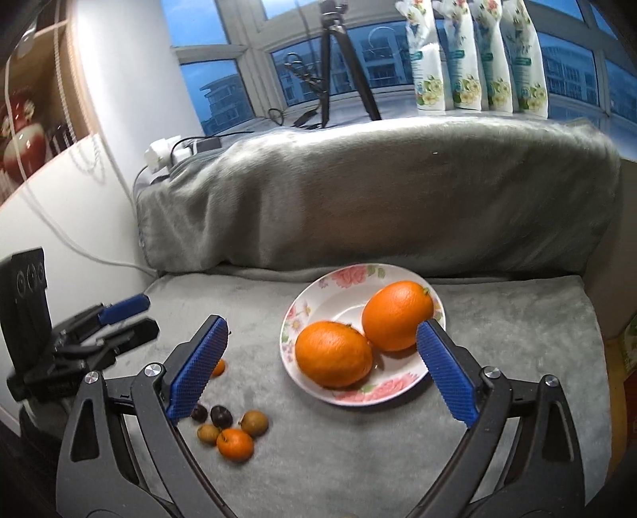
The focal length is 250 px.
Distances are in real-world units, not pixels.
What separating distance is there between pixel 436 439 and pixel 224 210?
0.370 meters

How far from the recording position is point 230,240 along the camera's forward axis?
373 mm

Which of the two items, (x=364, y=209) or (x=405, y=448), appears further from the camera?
(x=364, y=209)

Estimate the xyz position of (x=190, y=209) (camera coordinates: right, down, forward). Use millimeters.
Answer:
(-205, -67, 344)

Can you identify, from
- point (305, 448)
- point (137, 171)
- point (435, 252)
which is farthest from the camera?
point (137, 171)

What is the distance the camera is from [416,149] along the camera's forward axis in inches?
8.26

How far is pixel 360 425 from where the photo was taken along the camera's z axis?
18.4 cm

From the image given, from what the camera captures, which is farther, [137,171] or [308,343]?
[137,171]

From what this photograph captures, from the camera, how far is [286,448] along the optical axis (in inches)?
7.06

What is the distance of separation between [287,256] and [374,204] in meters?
0.161

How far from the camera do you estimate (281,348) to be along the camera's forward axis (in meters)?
0.248

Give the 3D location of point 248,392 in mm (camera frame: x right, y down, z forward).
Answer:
(-82, 161, 240)

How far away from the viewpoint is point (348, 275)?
313 mm

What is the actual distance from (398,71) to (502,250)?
2.777ft

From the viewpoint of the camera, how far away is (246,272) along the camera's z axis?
16.29 inches

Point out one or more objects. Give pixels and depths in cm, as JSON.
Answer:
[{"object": "grey plush worktop", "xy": [498, 319], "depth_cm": 21.8}, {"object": "grey blanket", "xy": [378, 199], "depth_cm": 25.6}, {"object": "floral white plate", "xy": [319, 295], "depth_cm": 30.4}]

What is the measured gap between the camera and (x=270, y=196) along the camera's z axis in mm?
304

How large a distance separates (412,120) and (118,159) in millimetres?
581
